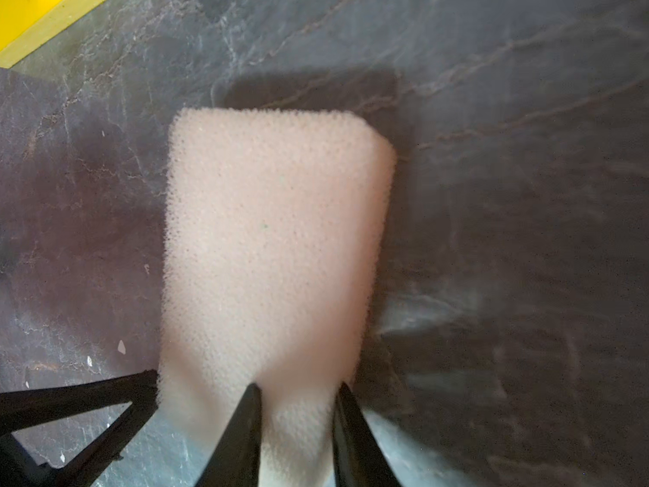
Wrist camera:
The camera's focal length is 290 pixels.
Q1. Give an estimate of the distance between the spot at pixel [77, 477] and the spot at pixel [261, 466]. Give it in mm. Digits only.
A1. 104

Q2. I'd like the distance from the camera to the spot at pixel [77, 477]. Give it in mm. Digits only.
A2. 122

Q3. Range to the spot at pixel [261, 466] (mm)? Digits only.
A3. 89

